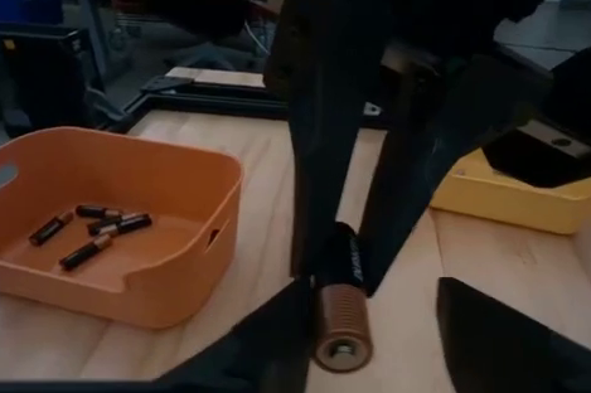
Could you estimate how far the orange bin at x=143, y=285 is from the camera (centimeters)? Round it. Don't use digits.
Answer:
Twenty-five centimetres.
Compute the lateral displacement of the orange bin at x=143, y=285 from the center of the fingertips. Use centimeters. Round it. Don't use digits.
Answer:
Left by thirteen centimetres.
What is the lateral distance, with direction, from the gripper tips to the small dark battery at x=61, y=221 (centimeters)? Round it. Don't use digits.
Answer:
Left by twenty-six centimetres.
